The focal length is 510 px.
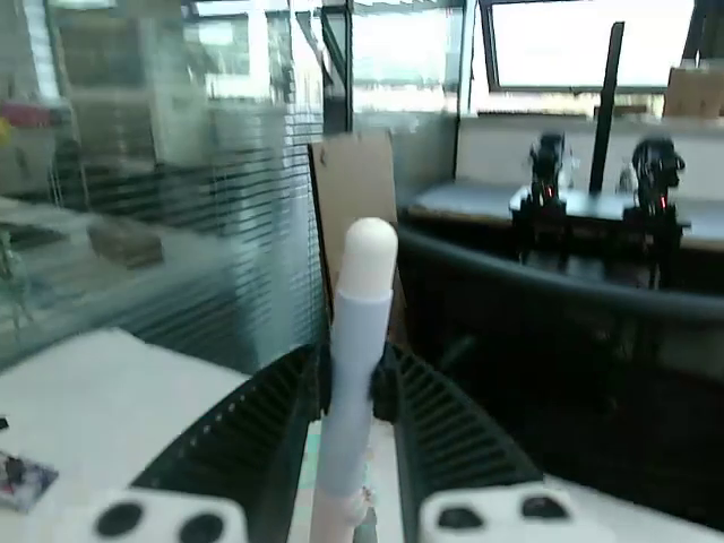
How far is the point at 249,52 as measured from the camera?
0.935 meters

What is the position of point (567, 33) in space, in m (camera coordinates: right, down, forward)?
(0.661, -0.809, 1.738)

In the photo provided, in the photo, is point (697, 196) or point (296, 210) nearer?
point (296, 210)

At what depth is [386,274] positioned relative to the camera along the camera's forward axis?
0.400ft

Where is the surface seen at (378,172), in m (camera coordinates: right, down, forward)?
(0.015, -0.255, 1.312)

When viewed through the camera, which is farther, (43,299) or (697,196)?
(697,196)

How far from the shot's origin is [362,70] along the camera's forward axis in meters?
1.253

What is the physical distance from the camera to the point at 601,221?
1.081m

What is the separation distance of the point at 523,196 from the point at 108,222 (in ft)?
2.813

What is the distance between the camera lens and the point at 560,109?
1.738 m

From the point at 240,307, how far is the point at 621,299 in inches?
29.17

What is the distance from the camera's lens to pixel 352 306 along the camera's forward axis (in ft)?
0.401

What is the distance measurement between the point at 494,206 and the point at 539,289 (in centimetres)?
105.5

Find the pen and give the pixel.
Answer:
(356, 328)

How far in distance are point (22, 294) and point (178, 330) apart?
0.268 meters

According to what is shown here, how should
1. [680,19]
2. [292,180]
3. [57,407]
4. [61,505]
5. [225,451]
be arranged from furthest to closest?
[680,19] > [292,180] > [57,407] > [61,505] > [225,451]

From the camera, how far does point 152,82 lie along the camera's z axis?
77.6 centimetres

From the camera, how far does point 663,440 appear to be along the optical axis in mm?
547
